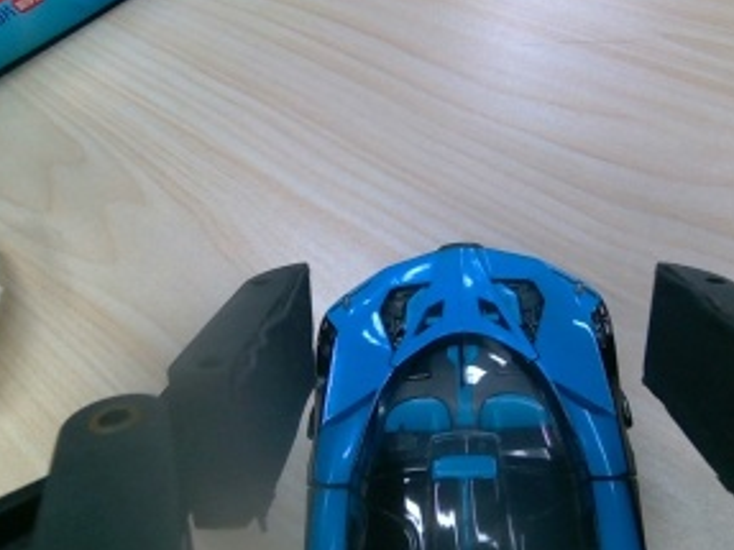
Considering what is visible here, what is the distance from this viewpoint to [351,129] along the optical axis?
7.95 inches

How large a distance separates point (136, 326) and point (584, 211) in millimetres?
138

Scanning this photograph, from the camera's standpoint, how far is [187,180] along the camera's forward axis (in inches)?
8.09

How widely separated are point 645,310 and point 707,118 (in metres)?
0.077

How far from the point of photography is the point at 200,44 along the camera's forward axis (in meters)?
0.252

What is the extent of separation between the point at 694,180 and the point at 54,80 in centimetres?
26.2

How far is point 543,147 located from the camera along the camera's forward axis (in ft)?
0.584

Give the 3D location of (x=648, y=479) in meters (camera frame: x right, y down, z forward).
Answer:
(0.063, 0.046, 0.119)

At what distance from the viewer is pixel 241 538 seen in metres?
0.134

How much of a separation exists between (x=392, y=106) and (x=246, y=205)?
0.064 meters

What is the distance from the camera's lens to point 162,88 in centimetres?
23.9

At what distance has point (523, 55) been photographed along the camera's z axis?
0.670 feet

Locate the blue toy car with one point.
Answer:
(471, 410)

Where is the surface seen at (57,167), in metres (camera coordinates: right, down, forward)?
(-0.116, -0.041, 0.224)

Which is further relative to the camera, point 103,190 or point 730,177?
point 103,190

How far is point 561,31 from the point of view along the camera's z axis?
0.207 meters

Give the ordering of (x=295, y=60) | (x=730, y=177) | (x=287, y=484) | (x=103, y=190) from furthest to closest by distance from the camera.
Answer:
(x=295, y=60) > (x=103, y=190) > (x=730, y=177) > (x=287, y=484)

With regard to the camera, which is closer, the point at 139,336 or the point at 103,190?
the point at 139,336
